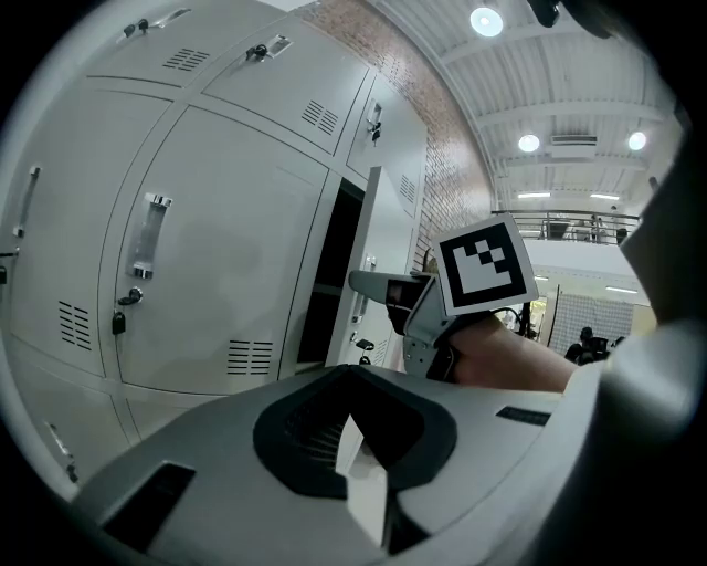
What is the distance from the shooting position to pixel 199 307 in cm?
17.4

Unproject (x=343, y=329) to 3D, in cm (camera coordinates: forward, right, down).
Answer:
(21.3, -1.0, 6.7)

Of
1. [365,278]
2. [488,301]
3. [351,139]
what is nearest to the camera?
[488,301]

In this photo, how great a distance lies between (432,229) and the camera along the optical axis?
4.583 ft

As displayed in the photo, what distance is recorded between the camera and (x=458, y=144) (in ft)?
6.29

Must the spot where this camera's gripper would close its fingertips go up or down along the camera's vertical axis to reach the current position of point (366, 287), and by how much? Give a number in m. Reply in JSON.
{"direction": "up", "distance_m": 0.043}

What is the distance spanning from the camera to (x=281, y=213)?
231mm

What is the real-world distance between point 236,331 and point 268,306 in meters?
0.06

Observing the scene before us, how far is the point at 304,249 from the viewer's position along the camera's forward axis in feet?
0.86

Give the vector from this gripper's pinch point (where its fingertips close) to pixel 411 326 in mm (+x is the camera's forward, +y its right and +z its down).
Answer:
(24, 44, -13)

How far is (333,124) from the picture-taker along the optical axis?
0.26m

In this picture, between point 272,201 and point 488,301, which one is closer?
point 488,301

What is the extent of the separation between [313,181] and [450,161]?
231.1cm

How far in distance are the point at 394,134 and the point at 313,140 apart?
0.923 ft

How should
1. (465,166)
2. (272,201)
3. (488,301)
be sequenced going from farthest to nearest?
(465,166)
(272,201)
(488,301)

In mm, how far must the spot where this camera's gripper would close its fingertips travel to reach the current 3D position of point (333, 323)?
217

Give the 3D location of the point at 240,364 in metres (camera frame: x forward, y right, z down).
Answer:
(0.211, -0.169, 0.130)

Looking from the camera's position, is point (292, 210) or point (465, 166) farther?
point (465, 166)

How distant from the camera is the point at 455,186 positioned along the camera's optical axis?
5.774 feet

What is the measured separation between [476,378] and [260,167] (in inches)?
14.12

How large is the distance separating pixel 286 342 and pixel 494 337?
0.900ft

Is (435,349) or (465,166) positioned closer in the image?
(435,349)

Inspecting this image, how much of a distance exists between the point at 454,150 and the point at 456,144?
0.30 metres

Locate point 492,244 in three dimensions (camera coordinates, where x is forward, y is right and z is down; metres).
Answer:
(0.096, 0.100, -0.024)

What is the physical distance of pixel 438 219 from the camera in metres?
1.46

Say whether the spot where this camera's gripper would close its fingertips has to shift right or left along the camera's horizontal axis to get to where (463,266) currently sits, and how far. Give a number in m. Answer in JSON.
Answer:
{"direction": "right", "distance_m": 0.074}

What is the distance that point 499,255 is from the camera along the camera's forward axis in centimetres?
9.2
